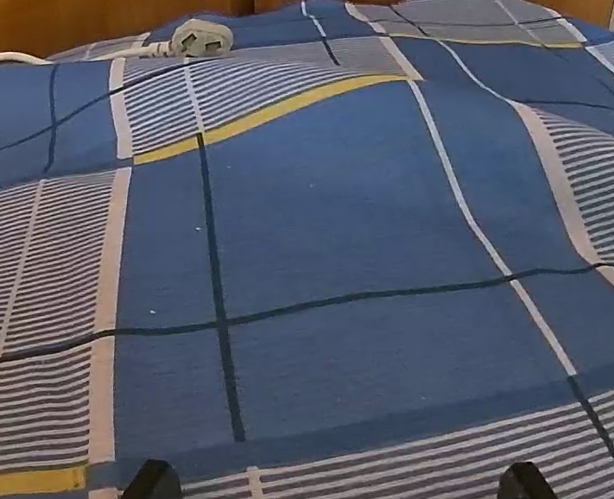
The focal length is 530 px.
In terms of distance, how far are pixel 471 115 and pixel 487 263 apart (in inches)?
2.62

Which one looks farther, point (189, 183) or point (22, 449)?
point (189, 183)

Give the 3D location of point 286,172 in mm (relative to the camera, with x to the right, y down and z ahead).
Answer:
(-8, -31, 213)

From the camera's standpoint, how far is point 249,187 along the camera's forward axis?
0.685 ft

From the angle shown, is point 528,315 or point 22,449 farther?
point 528,315

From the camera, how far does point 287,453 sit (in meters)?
0.120

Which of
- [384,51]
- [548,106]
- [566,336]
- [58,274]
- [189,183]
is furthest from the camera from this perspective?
[384,51]

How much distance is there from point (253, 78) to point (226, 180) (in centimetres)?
5.6

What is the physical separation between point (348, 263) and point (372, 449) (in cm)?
6.8

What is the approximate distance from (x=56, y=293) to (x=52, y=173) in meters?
0.085

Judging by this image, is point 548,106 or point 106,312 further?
point 548,106

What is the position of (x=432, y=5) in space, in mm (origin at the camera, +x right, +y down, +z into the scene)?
(102, -211, 410)

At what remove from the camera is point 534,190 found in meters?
0.191

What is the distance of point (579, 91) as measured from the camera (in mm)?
300

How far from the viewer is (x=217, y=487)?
0.113m

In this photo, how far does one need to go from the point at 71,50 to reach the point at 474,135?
13.11 inches

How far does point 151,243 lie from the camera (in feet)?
0.606

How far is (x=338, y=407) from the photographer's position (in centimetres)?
13.0

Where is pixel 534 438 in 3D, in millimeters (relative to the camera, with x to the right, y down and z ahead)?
(58, 47, 120)

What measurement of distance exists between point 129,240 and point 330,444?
0.108 m

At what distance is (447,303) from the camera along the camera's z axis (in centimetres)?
15.8

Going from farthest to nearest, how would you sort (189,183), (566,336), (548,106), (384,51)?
(384,51)
(548,106)
(189,183)
(566,336)

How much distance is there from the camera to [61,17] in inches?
14.96
